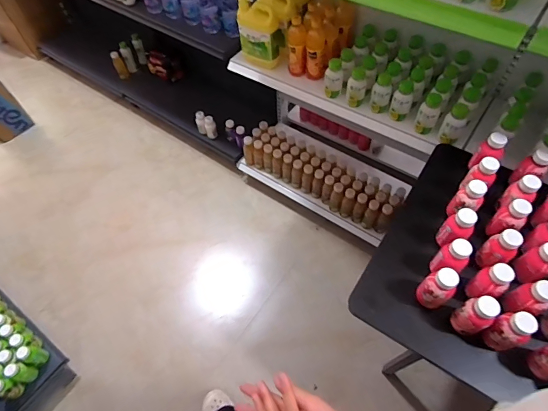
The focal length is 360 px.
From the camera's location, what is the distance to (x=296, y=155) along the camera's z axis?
170.3 centimetres

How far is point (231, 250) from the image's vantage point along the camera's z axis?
1810 mm

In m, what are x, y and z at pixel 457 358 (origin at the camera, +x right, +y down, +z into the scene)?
(0.397, 0.333, 0.785)

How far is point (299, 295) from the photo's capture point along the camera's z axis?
171.7cm

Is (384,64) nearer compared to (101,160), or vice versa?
(384,64)

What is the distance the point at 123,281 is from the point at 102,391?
0.454 metres

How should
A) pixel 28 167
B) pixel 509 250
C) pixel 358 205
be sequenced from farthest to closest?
1. pixel 28 167
2. pixel 358 205
3. pixel 509 250

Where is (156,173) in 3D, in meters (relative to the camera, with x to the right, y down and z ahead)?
(-0.633, -0.175, 1.949)

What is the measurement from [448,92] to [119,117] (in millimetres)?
1843

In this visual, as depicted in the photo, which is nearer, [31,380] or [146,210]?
[31,380]

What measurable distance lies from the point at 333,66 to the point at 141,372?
1410 millimetres

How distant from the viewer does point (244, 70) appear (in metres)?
1.425

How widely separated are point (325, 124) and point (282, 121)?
0.258 m

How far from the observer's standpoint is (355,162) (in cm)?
192.5

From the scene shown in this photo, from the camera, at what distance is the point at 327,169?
164.5 cm

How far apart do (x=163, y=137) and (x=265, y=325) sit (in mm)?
1234

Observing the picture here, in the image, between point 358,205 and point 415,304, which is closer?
point 415,304

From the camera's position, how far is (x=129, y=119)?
218.6 centimetres

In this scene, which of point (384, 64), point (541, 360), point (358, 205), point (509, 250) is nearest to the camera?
point (541, 360)

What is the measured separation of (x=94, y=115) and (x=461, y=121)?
2.093 m

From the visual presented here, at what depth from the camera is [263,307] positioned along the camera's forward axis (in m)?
1.701

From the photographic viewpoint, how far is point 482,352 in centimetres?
78.1

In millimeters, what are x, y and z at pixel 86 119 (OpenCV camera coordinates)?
(-1177, -544, 2270)
